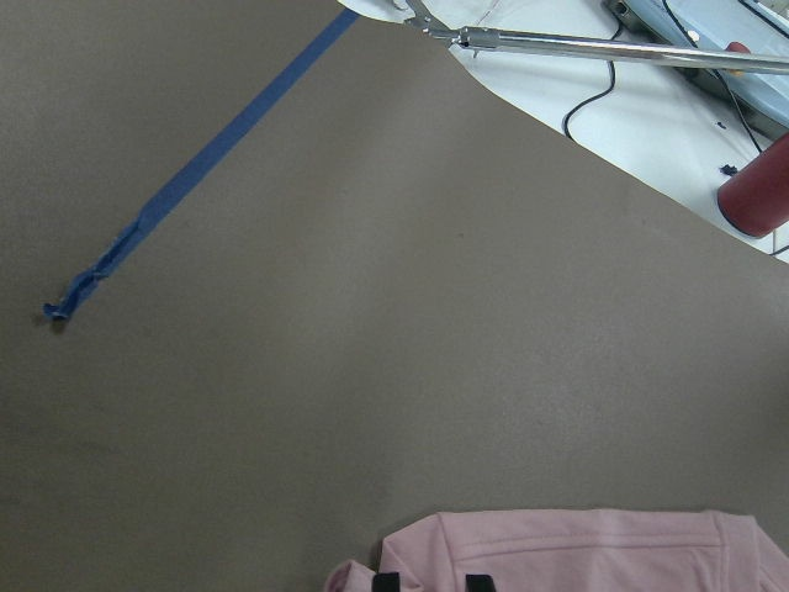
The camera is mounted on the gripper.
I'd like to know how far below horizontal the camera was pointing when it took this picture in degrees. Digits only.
55
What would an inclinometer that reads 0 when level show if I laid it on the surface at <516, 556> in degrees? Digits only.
1
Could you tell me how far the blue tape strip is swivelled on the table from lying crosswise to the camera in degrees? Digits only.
66
